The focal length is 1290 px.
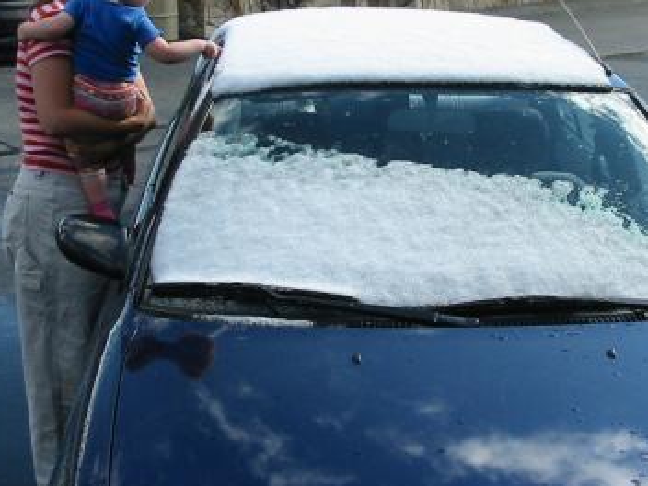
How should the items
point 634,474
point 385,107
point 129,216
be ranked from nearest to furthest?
point 634,474, point 385,107, point 129,216

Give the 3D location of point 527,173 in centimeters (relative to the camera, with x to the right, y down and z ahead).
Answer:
(59, -20, 374)

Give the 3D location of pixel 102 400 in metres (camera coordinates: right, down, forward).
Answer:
(-0.50, 0.36, 2.97)

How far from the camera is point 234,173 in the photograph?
11.8ft

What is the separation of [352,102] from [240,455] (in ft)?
4.66

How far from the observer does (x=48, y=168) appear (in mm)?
4178

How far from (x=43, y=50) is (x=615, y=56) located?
14849 millimetres

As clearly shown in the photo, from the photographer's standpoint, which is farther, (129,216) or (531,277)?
(129,216)

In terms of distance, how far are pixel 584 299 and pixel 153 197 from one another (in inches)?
50.0

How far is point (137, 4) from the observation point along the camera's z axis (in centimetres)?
413

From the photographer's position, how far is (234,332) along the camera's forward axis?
3.14m

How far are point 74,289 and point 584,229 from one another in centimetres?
168

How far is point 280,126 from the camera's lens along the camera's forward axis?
148 inches

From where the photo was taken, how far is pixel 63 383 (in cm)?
426

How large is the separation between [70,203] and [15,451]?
1185mm

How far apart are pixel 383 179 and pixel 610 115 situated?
0.83 metres

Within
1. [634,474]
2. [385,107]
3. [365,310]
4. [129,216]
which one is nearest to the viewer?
[634,474]

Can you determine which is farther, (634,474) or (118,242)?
(118,242)

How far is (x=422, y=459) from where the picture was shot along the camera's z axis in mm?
2690

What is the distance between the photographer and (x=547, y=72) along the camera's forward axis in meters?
3.98

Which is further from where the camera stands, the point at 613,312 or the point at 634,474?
the point at 613,312

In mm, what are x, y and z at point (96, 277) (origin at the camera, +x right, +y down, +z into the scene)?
(-747, 111, 4271)

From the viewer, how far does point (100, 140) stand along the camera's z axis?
4.14 m
